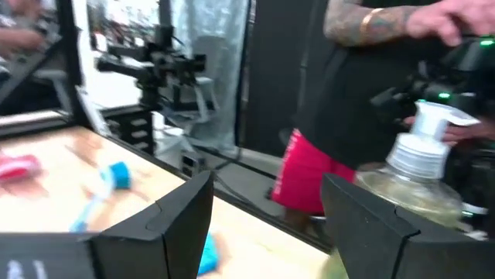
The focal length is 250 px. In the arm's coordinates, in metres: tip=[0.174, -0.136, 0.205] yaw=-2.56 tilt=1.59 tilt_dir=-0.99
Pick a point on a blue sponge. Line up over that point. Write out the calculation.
Blue sponge: pixel (209, 263)
Going straight down, the gripper lands: below the image
Gap right in the image ~ -0.051 m
Gap up in the image ~ 0.151 m
Image right, in the arm's axes = (cos(yaw), sin(yaw)) = (cos(-2.56), sin(-2.56)) = (-0.836, -0.549)
Image up, in the arm's axes = (-sin(yaw), cos(yaw)) = (0.549, -0.836)
Move = gap right * image right + gap up * image up = -0.051 * (-0.836, -0.549) + 0.151 * (0.549, -0.836) = (0.126, -0.098) m
Goal = tip + move = (0.174, -0.136) + (0.126, -0.098) = (0.300, -0.234) m
Length of the move = sqrt(0.126**2 + (-0.098)**2) = 0.160 m
Lined up before moving (within 0.02 m)? 0.160 >= 0.02, so no
